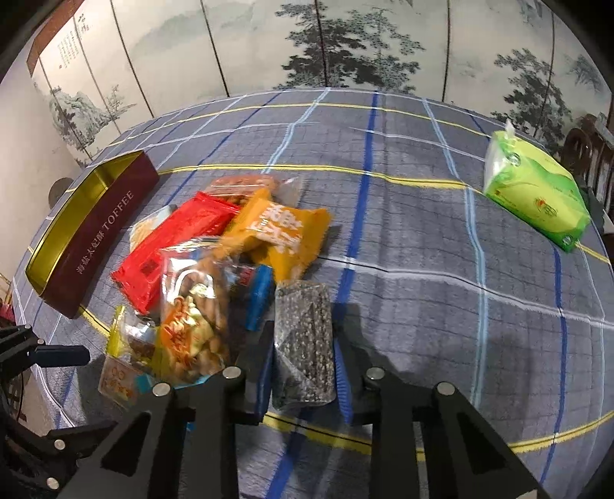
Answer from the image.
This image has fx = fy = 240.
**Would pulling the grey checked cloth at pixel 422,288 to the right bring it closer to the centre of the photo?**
no

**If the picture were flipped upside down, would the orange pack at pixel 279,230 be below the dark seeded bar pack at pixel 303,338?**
yes

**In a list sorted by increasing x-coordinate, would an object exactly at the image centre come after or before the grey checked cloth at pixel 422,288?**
before

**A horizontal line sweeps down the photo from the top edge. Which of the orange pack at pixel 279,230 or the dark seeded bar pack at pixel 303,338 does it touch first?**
the orange pack

